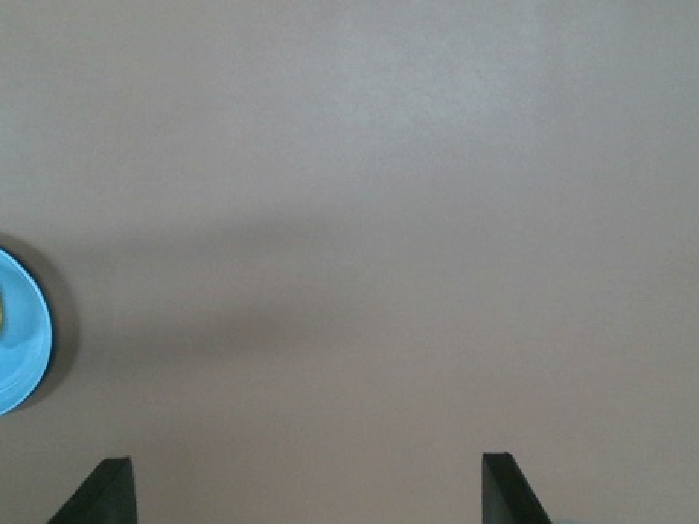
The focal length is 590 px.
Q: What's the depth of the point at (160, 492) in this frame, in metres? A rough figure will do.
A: 0.65 m
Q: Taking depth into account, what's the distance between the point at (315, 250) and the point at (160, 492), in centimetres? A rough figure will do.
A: 32 cm
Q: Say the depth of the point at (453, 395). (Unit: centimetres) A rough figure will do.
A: 64 cm
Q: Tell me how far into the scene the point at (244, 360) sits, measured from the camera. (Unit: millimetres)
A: 624 mm
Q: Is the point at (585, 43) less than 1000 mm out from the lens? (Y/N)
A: Y
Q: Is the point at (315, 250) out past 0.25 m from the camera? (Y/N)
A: Y
